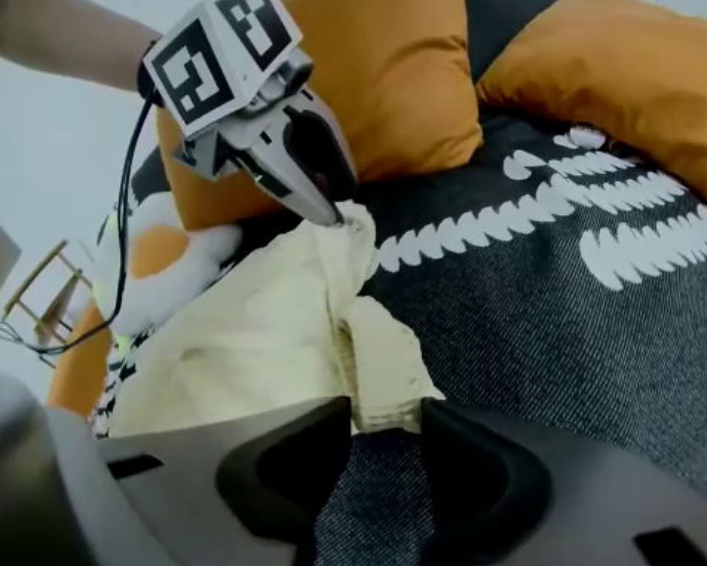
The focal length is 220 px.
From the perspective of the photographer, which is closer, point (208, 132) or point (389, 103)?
point (208, 132)

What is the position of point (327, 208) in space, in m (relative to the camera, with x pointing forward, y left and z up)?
(0.197, 0.024, 0.066)

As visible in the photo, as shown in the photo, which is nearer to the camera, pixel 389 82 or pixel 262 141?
pixel 262 141

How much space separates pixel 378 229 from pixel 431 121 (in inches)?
5.80

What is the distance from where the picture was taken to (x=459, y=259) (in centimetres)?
15.6

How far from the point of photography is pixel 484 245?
5.95 inches

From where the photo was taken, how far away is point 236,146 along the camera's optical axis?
0.136 metres

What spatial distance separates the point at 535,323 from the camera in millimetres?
102

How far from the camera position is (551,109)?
0.609ft

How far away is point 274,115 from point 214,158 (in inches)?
2.18

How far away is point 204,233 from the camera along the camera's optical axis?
395 mm

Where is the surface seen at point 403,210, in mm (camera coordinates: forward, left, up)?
(234, -53, 80)

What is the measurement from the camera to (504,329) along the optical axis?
0.111m

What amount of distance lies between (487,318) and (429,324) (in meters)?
0.037

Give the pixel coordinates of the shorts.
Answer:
(262, 329)

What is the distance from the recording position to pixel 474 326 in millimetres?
122

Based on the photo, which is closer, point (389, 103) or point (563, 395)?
point (563, 395)

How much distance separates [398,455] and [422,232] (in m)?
0.173
